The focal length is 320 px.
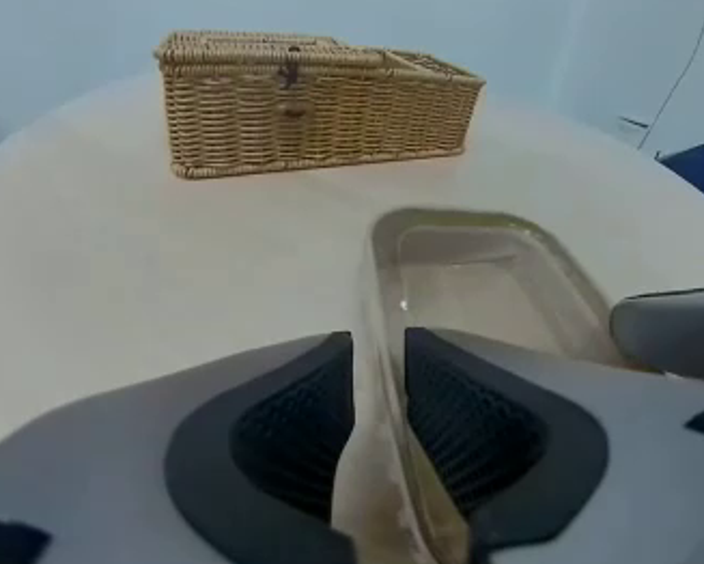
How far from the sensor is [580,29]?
0.847 metres

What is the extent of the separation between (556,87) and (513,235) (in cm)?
138.6

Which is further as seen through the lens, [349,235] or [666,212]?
[666,212]

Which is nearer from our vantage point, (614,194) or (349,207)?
(349,207)

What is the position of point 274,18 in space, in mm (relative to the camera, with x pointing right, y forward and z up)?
(-251, 744, 766)

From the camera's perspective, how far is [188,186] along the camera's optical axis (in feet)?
0.773

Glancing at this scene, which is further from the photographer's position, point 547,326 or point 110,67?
point 110,67

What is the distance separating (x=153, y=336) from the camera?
155 mm

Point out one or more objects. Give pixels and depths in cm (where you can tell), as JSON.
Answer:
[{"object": "container", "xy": [487, 278], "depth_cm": 18.3}, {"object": "clear wall", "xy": [388, 386]}]

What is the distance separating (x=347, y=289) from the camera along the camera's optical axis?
0.187 metres

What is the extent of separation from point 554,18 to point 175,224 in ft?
4.656

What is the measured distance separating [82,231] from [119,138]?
5.75 inches

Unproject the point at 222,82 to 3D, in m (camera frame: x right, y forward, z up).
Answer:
(-0.096, 0.194, 0.136)

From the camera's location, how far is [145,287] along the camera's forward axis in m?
0.171

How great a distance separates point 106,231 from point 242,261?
9.8cm

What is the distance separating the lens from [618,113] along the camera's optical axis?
41.80 inches

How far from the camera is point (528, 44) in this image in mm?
894

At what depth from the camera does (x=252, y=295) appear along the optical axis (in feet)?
0.592
